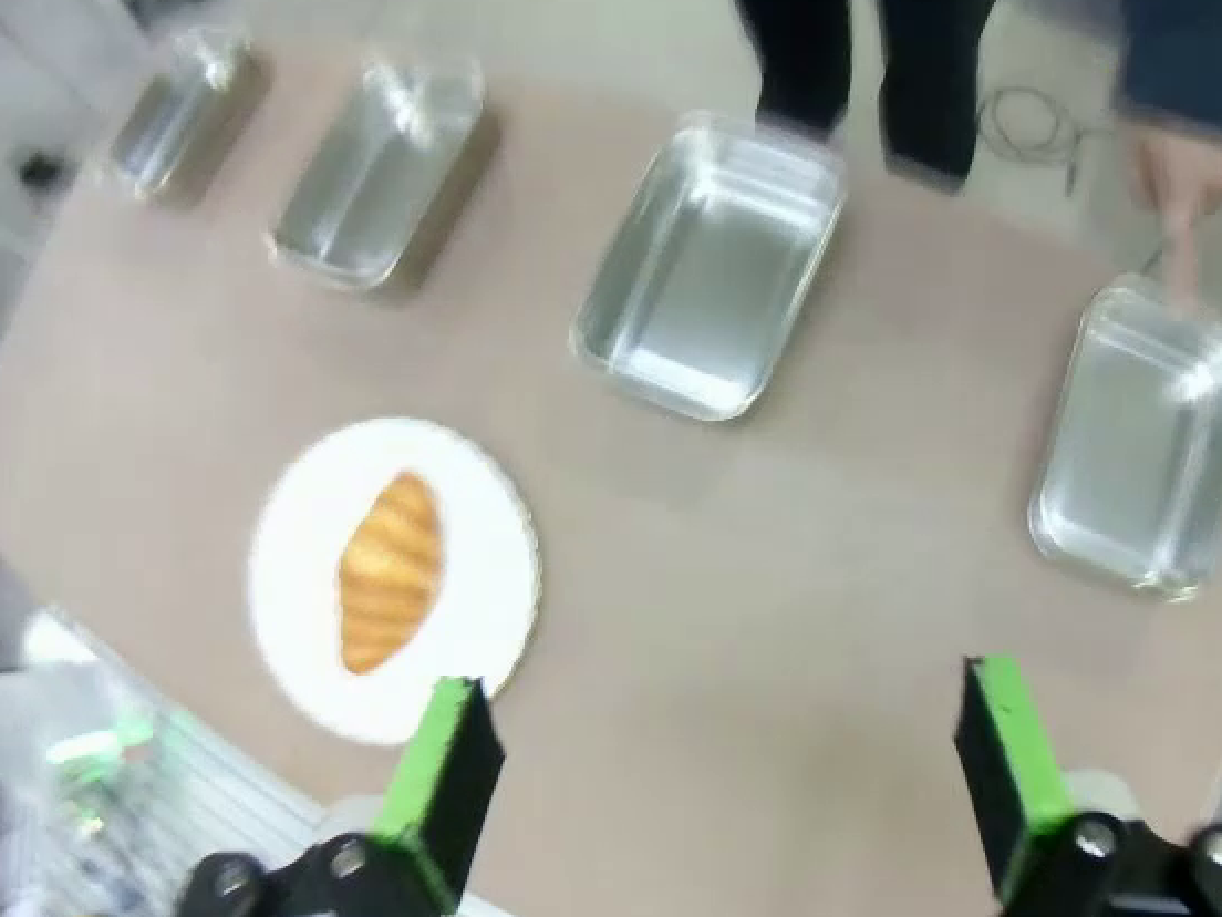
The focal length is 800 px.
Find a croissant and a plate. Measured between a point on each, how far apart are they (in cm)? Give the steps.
Croissant: pixel (388, 570), depth ~ 48.7 cm
Plate: pixel (472, 632), depth ~ 50.7 cm
Difference across the image ~ 6.6 cm
Depth difference = 50.7 - 48.7 = 2.0 cm
Straight-line distance = sqrt(difference across the image**2 + depth difference**2) = sqrt(6.6**2 + 2.0**2) = 6.9 cm
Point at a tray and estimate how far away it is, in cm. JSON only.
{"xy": [705, 277], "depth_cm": 53.2}
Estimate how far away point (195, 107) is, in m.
0.614
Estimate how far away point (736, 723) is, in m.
0.496
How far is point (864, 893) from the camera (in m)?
0.474
